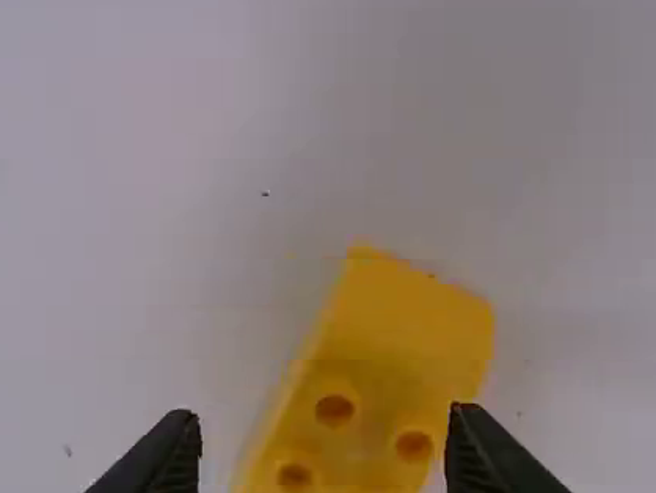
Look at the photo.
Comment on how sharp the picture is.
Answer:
The picture is soft and somewhat blurry.
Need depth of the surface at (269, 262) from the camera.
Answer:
approximately 125 millimeters
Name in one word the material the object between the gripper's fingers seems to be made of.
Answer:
Plastic
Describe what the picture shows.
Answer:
A yellow block with round holes lies on a plain pale grey surface, with two dark gripper fingertips at the lower edge of the view.
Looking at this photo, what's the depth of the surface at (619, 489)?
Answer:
approximately 138 millimeters
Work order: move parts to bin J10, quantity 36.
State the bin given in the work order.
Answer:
The bin in the work order is J10.
